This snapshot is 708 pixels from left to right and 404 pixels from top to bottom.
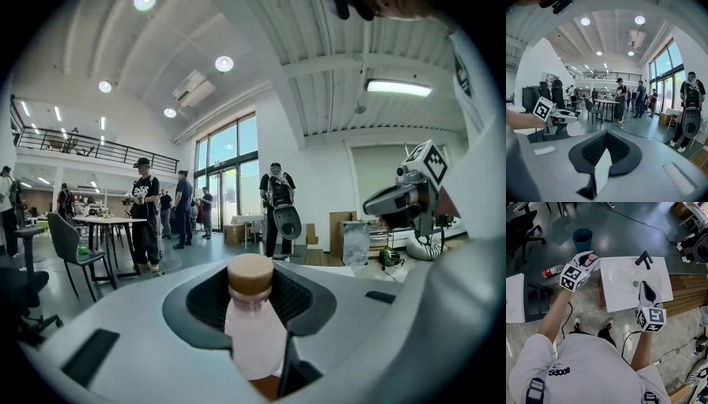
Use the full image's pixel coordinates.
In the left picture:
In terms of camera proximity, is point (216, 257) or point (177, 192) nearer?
point (216, 257)

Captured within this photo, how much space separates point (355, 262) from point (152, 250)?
130.15 inches

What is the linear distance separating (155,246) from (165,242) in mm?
1692

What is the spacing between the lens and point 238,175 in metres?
3.912

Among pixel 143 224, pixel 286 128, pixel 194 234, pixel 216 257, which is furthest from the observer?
pixel 194 234

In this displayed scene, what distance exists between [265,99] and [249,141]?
4.937 feet

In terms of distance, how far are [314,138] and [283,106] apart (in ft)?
4.962

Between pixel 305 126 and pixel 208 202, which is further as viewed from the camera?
pixel 208 202

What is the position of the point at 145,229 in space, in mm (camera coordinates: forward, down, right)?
(1288, 368, -1451)

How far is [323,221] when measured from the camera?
95.26 inches

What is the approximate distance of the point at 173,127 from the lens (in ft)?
16.258

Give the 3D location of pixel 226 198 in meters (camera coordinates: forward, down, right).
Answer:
(4.205, -0.142, -0.890)

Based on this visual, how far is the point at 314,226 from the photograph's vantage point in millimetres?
2498

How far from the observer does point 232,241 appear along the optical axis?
9.721 feet

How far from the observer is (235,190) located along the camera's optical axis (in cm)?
401.6

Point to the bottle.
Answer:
(253, 323)

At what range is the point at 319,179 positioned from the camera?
98.07 inches

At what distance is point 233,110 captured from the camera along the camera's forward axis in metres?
3.763
